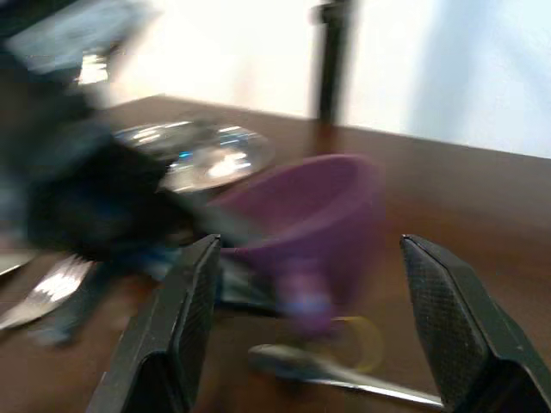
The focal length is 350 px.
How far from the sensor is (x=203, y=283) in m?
0.086

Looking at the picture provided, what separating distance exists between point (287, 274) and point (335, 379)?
0.100 meters

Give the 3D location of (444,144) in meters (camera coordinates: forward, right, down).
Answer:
(0.598, 0.289, -0.098)

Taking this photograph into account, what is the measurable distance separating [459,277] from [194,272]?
0.063m

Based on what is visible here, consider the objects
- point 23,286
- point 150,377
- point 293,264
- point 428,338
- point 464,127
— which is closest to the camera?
point 150,377

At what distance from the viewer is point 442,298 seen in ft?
0.266

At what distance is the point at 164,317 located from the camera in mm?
72

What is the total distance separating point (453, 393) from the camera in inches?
2.96

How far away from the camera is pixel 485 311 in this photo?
0.072 metres

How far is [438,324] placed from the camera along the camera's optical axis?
83 mm

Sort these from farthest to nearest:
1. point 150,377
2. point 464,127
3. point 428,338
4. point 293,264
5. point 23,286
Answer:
point 464,127
point 23,286
point 293,264
point 428,338
point 150,377

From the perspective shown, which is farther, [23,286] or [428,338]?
[23,286]

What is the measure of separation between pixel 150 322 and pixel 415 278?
2.80 inches

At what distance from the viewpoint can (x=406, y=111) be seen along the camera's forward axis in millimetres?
620

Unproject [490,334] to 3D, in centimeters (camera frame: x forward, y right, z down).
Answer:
(6.8, 4.2, 2.6)

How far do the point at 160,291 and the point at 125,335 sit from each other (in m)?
0.012

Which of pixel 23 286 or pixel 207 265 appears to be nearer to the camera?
pixel 207 265

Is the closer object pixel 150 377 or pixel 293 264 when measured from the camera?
pixel 150 377

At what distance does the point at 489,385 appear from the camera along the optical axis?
2.61 inches

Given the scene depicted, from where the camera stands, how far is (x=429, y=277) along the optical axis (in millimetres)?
89

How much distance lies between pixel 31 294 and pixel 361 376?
23.2 cm

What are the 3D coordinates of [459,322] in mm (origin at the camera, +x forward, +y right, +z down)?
(74, 39, 26)

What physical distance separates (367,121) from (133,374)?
25.69 inches
